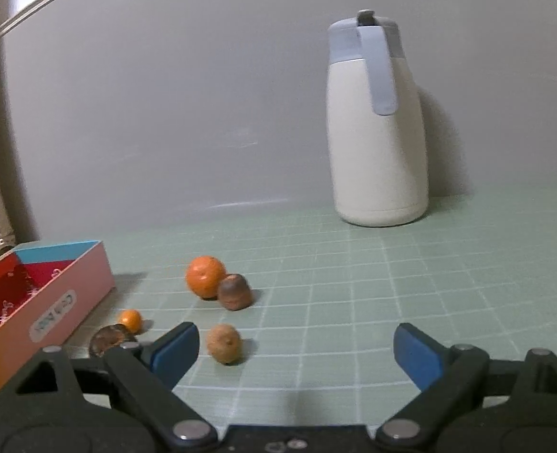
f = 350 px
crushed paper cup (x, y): crushed paper cup not found
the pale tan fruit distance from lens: 23.3 cm
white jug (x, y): (376,124)
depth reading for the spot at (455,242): 36.6 cm
